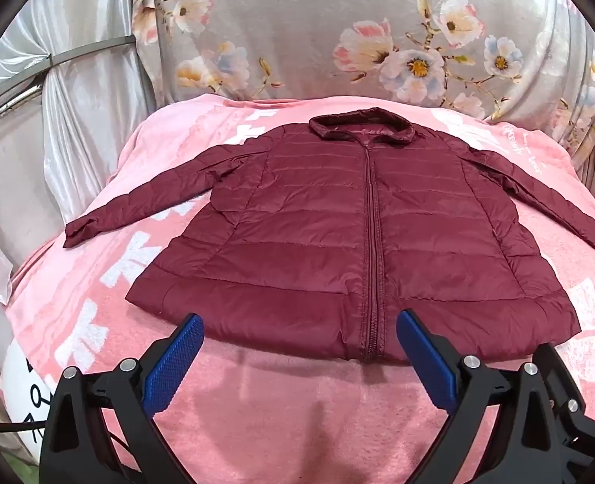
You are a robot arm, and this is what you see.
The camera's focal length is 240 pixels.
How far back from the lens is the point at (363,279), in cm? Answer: 20.9cm.
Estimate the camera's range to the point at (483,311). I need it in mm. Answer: 161mm.
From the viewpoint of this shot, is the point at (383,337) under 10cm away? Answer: No.
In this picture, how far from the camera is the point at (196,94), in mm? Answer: 705mm.
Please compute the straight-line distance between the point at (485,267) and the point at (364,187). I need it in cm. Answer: 20.4cm.
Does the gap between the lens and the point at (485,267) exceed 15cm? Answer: Yes.
